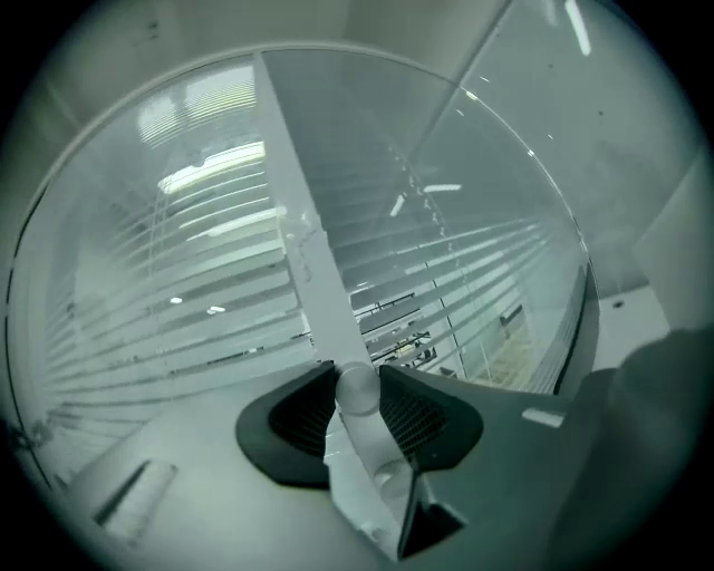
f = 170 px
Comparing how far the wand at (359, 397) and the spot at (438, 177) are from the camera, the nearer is the wand at (359, 397).
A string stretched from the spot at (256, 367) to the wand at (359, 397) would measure 8.9 centimeters.
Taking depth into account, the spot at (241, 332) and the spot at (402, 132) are 39.1 centimeters apart.
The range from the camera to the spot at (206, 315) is 11.8 centimeters.
